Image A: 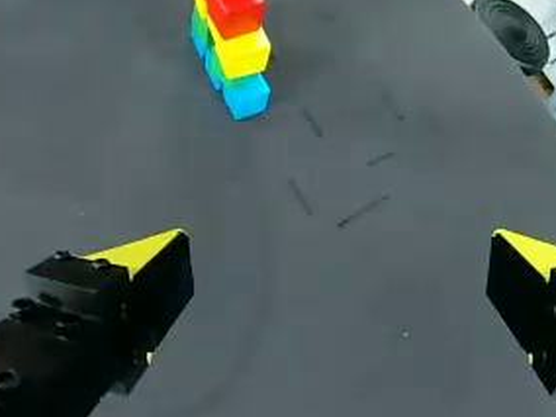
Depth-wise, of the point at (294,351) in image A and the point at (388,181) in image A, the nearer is the point at (294,351) in image A.
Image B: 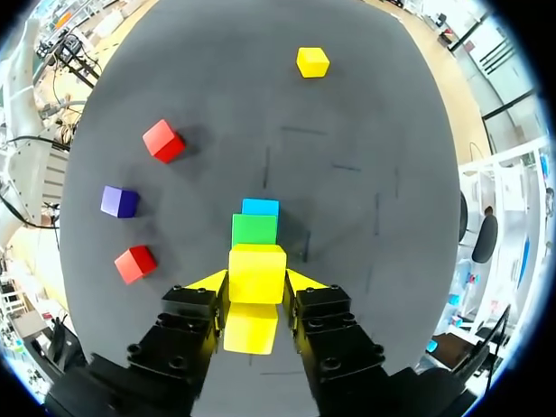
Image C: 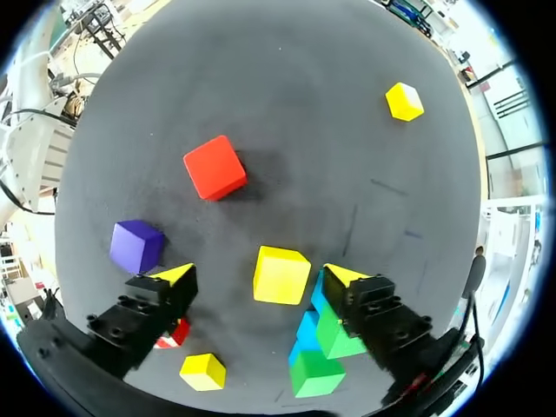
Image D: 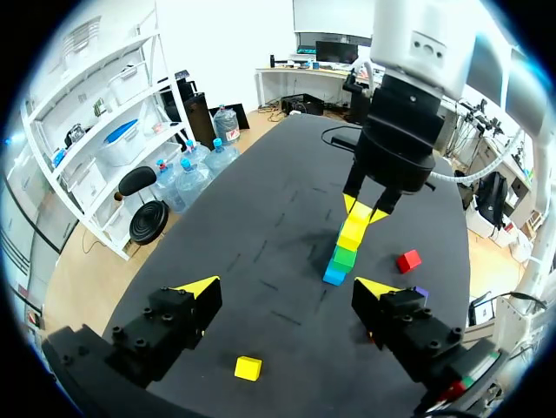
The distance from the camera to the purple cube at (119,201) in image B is 141 mm.
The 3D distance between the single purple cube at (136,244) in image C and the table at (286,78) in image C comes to 178 mm.
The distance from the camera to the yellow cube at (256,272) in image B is 95 mm.
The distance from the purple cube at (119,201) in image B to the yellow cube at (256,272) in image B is 158 mm.
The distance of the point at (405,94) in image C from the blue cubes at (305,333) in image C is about 237 mm.
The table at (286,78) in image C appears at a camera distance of 138 mm.
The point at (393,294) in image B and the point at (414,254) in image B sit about 60 mm from each other.
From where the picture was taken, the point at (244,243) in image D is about 332 mm away.
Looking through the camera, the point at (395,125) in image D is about 122 mm away.
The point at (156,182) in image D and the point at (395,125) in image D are 1369 mm apart.
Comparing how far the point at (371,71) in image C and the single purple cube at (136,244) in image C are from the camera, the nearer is the single purple cube at (136,244) in image C.
